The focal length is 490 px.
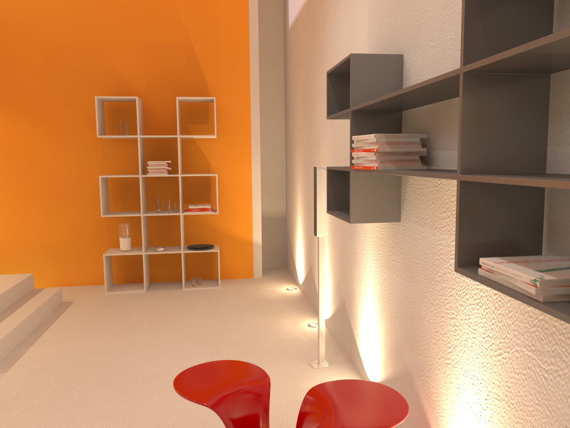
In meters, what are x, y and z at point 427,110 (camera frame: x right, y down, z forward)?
(0.60, -0.43, 2.07)

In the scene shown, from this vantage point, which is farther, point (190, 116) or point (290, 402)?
point (190, 116)

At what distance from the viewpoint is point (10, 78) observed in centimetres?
511

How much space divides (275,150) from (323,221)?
3070mm

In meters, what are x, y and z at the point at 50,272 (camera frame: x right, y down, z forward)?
(-2.55, 0.63, 5.37)

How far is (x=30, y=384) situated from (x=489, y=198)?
2.93m

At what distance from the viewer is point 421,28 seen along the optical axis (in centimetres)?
210

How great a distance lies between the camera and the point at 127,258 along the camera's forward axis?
5.48m

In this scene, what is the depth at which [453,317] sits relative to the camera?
189 centimetres

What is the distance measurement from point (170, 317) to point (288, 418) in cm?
200

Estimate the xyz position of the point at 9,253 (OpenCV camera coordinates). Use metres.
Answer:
(-2.96, 0.42, 5.29)

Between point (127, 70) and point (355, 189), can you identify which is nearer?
point (355, 189)

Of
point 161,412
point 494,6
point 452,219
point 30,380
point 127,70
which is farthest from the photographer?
point 127,70

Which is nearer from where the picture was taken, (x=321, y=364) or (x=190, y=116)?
(x=321, y=364)

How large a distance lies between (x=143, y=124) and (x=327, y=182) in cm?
321

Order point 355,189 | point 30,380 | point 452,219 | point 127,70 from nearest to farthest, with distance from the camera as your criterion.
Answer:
1. point 452,219
2. point 355,189
3. point 30,380
4. point 127,70

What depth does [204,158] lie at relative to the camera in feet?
18.0

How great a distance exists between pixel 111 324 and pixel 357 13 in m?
3.08

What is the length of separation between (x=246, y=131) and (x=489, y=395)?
431cm

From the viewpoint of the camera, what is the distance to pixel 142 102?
17.3ft

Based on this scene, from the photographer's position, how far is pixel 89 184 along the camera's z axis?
17.5 feet

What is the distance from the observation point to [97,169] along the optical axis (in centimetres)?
533

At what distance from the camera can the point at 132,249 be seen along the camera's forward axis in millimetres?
5318
